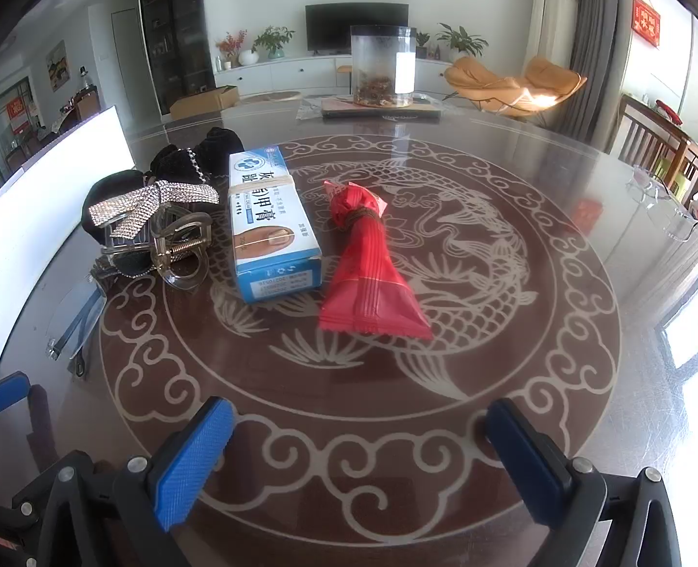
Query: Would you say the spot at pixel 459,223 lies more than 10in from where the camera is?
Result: No
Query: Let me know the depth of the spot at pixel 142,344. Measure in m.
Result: About 0.134m
